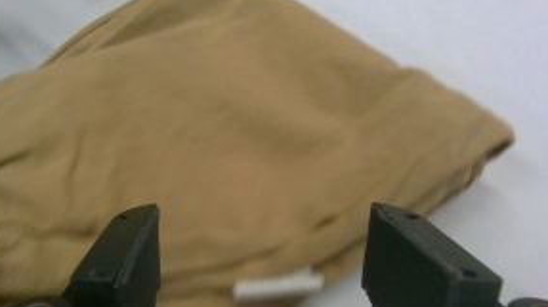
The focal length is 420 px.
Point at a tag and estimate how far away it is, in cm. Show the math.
Pixel: (277, 286)
Edges: (234, 295), (324, 278)
Size in pixels = √((324 - 234)² + (295 - 278)²) = 92 px
Actual size ≈ 3.2 cm
Distance from the camera = focal length · actual size / size in pixels = 420 · 3.2 / 92 = 14.6 cm
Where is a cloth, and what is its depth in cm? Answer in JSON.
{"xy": [184, 126], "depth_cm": 18.5}
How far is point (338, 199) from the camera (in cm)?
16.2
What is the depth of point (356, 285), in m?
0.15
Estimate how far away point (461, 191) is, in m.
0.17
